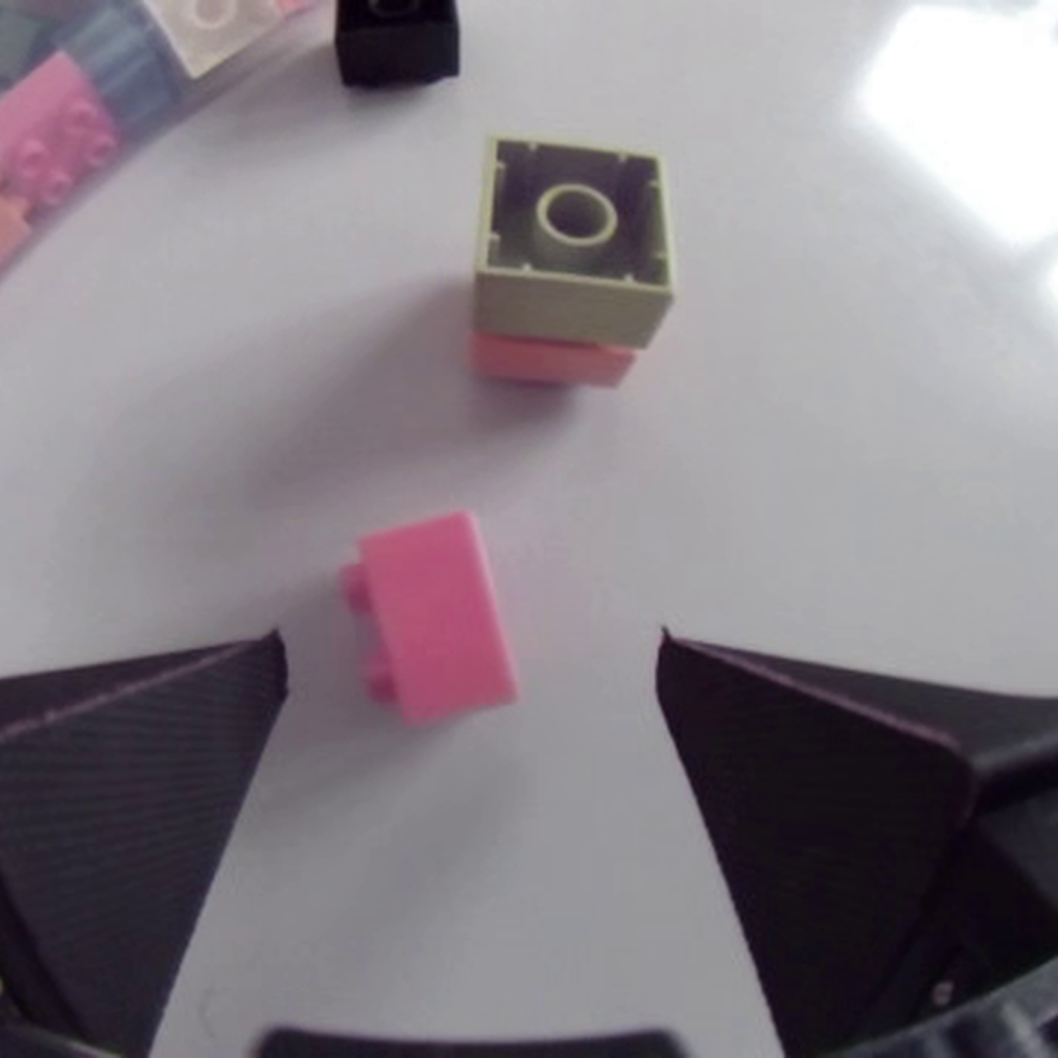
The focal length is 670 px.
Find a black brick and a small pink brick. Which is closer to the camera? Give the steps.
Black brick: pixel (401, 36), depth ≈ 14.0 cm
Small pink brick: pixel (436, 612), depth ≈ 10.3 cm
Depths: 10.3 < 14.0
Closer to the camera: small pink brick
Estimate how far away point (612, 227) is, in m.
0.103
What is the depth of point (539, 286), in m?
0.100
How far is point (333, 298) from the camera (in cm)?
14.7
